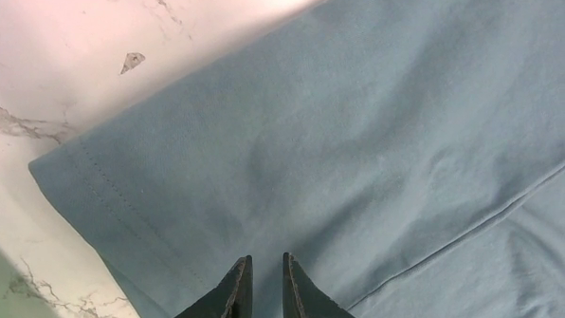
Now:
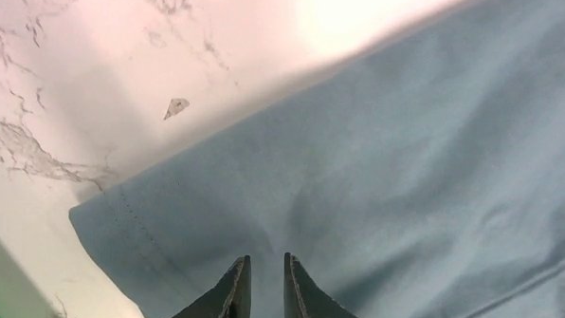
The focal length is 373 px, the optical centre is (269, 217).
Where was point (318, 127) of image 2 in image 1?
[270, 76]
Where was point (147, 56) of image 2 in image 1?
[100, 10]
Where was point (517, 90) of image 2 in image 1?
[454, 38]
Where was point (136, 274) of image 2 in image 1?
[101, 228]
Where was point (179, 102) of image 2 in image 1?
[135, 56]
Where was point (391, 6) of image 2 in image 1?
out of view
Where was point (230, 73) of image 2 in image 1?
[183, 27]
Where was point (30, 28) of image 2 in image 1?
out of view
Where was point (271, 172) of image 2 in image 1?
[228, 121]
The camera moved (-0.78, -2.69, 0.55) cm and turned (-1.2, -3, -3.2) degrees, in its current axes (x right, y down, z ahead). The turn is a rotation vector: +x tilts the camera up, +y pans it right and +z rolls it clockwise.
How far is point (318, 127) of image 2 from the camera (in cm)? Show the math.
Match in image 1: (270, 76)
Lens distortion: small
Corrected for the turn = (270, 76) rotated by (1.2, 3, 3.2) degrees = (298, 68)
Shift in y = 68 - 127 = -59 px
Pixels from centre = 68 - 217 = -149 px
Depth = (focal length × move down - pixels from centre × move ahead) / shift = (373 × (-2.69) - (-149) × 0.55) / (-59) = (-1003.37 - (-81.95)) / (-59) = -921.42 / (-59) = 15.6 cm
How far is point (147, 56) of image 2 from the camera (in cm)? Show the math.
Match in image 1: (100, 10)
Lens distortion: small
Corrected for the turn = (100, 10) rotated by (1.2, 3, 3.2) degrees = (133, -4)
Shift in y = -4 - 56 = -60 px
Pixels from centre = -4 - 217 = -221 px
Depth = (focal length × move down - pixels from centre × move ahead) / shift = (373 × (-2.69) - (-221) × 0.55) / (-60) = (-1003.37 - (-121.55)) / (-60) = -881.82 / (-60) = 14.7 cm
